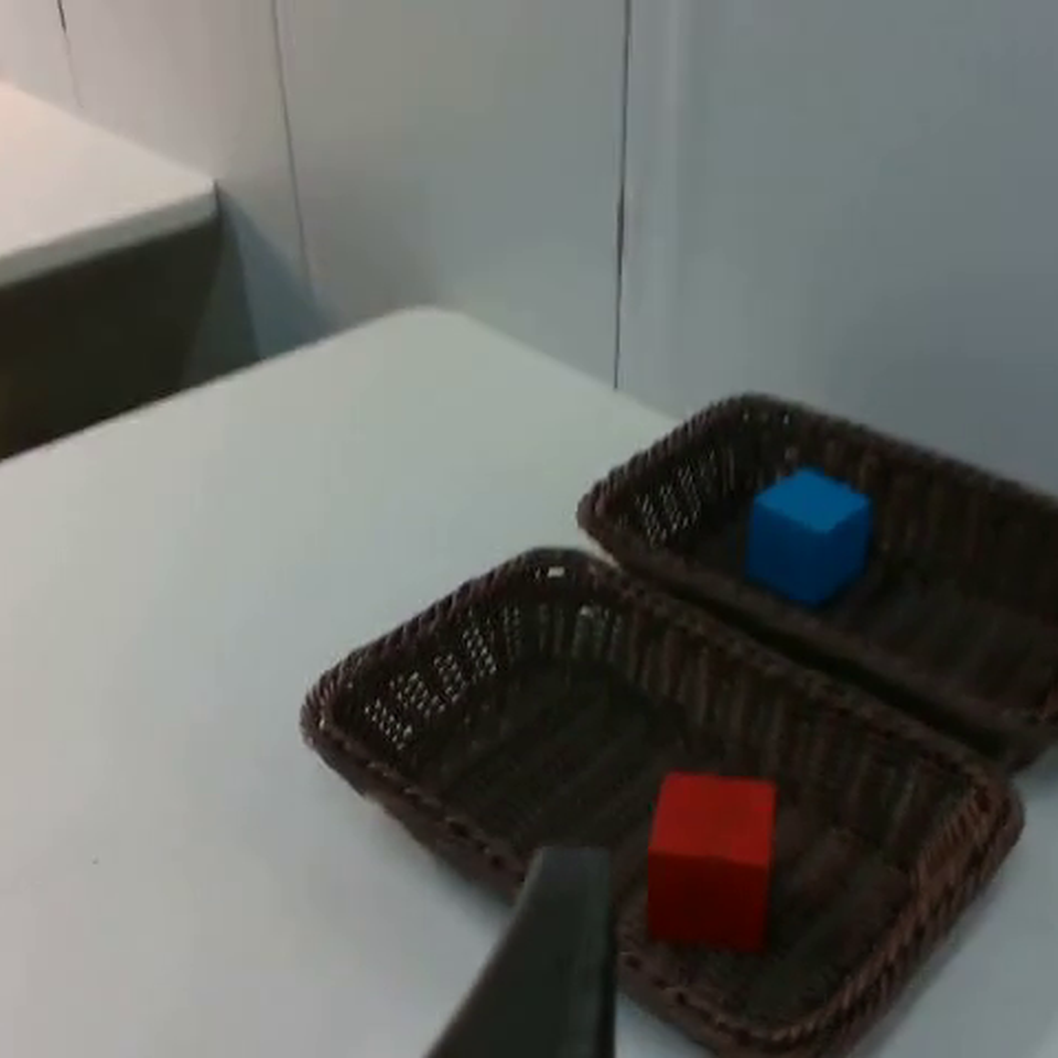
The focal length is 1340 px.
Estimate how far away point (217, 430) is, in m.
0.941
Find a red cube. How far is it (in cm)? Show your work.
Location: (710, 858)
Edge pixels: (702, 947), (716, 776)
Size in pixels = √((716 - 702)² + (947 - 776)²) = 172 px
Actual size ≈ 7.2 cm
Distance from the camera = focal length · actual size / size in pixels = 1340 · 7.2 / 172 = 56.1 cm
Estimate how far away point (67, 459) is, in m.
0.910
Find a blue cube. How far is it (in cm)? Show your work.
Location: (805, 536)
Edge pixels: (748, 508), (864, 566)
Size in pixels = √((864 - 748)² + (566 - 508)²) = 130 px
Actual size ≈ 7.6 cm
Distance from the camera = focal length · actual size / size in pixels = 1340 · 7.6 / 130 = 78.3 cm
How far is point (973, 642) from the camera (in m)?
0.733
